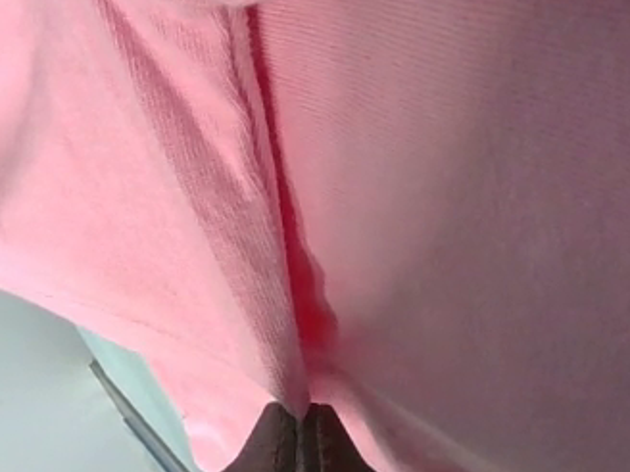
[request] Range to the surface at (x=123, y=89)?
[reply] The surface at (x=123, y=89) sits about 13.3 centimetres away.
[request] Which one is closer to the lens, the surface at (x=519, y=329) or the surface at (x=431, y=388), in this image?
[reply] the surface at (x=519, y=329)
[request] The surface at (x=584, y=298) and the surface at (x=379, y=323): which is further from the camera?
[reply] The surface at (x=379, y=323), by depth.
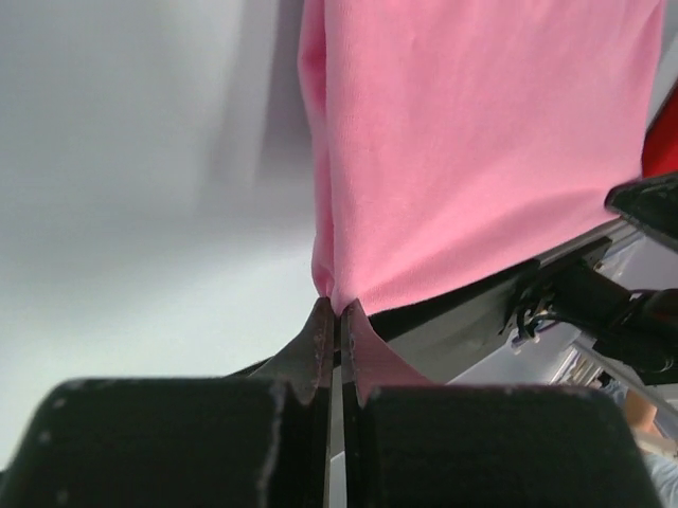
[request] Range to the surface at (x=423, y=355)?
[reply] The surface at (x=423, y=355) sits about 34.2 centimetres away.
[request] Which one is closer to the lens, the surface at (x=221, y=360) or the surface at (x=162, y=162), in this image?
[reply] the surface at (x=162, y=162)
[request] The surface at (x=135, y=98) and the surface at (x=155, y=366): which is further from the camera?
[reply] The surface at (x=155, y=366), by depth.
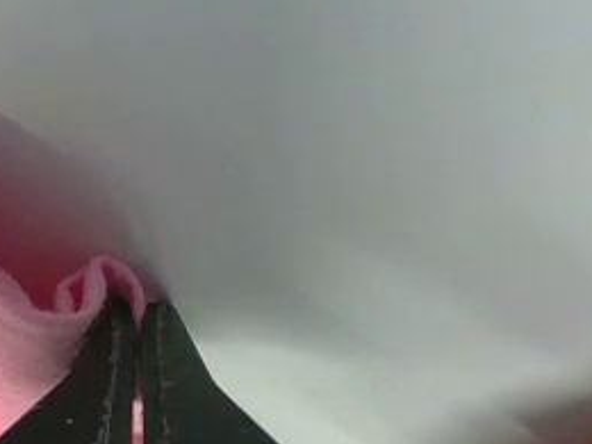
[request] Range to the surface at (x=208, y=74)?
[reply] The surface at (x=208, y=74) sits about 11.9 centimetres away.
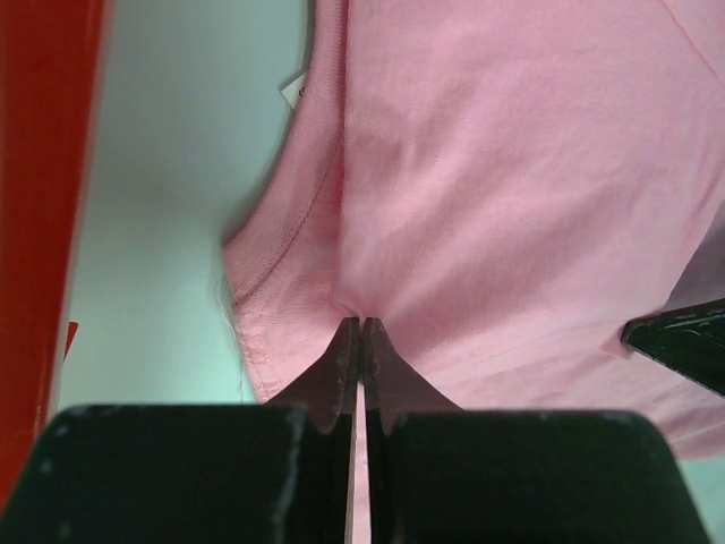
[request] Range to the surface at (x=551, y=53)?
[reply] The surface at (x=551, y=53) sits about 14.9 centimetres away.
